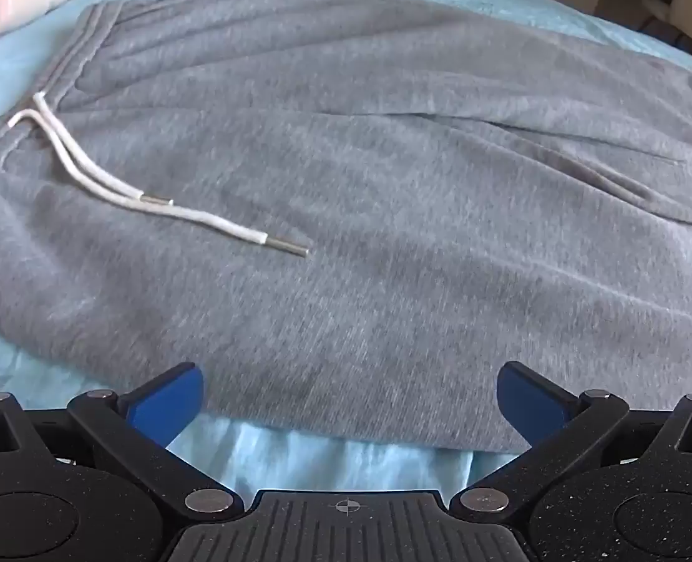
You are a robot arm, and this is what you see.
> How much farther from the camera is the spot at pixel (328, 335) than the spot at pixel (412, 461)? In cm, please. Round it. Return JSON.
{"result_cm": 3}
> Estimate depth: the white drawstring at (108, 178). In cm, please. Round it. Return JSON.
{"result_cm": 26}
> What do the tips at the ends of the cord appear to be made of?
Metal
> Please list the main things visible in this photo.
Grey garment, drawstring, light blue cloth, black gripper
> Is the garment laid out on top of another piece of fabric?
Yes, the garment is lying on another piece of fabric.
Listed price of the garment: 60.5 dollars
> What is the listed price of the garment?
The listed price of the garment is 60.5 dollars.
